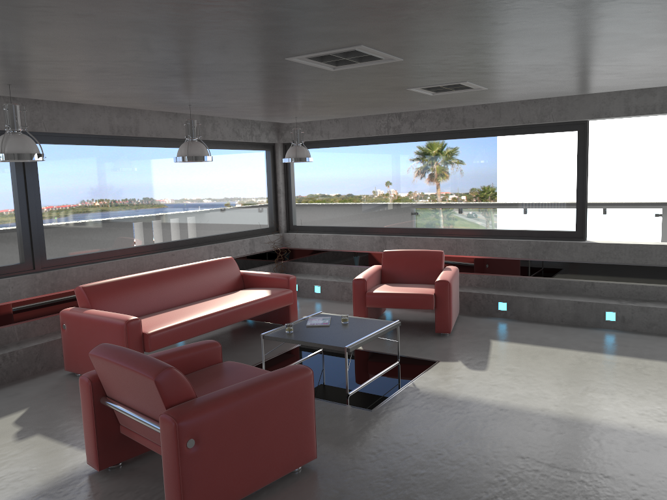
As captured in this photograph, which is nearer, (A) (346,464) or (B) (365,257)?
(A) (346,464)

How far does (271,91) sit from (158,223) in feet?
10.9

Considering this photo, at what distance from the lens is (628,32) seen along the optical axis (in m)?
3.31

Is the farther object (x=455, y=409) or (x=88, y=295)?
(x=88, y=295)

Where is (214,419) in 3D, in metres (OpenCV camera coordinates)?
(-0.65, 0.93, 3.16)

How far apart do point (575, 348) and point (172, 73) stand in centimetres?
477

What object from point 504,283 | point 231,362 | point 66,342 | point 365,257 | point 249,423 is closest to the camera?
point 249,423

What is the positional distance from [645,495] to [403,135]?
601cm

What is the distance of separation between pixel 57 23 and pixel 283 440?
2.58 meters

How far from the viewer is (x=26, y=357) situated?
575cm

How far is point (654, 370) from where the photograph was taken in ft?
17.5

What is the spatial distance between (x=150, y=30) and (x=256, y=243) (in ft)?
20.8

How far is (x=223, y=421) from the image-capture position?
3202mm

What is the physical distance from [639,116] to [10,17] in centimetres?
655

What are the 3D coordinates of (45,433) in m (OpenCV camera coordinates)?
(-2.21, 1.41, 4.43)

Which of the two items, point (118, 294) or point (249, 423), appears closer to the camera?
point (249, 423)

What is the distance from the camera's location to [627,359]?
18.7 ft

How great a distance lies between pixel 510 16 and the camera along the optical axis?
9.41 ft

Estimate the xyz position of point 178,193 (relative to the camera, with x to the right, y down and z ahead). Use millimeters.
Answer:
(-2133, -783, 7931)

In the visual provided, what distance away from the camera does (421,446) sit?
401 centimetres

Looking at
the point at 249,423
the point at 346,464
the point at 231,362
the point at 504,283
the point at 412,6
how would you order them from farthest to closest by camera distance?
the point at 504,283, the point at 231,362, the point at 346,464, the point at 249,423, the point at 412,6

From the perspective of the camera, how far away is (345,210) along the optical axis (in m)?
9.20

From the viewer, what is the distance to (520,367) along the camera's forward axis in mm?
5550
